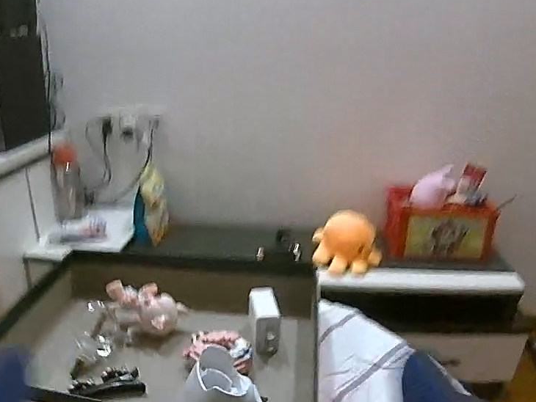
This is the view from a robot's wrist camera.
Suppose a toy car drives from the pink toy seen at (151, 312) straight to the photo's right side. Does it have to cross the middle of the photo? -> yes
Were both items moved onto the same ray from the camera without changing their distances, which would be the occluded one, the pink toy or the orange plush? -> the orange plush
If the gripper ignored the item closer to the image's bottom edge, which of the orange plush or the white adapter would it pick? -> the orange plush
A hand reaching in from which edge of the photo is more likely to knock the pink toy, right or left? -> left
Tapping the white adapter on its right side as the camera sees it: will that move the white adapter away from the orange plush? -> yes
If a cursor that belongs on the orange plush sat on the white adapter instead, which way would it be off, right or left? -> left
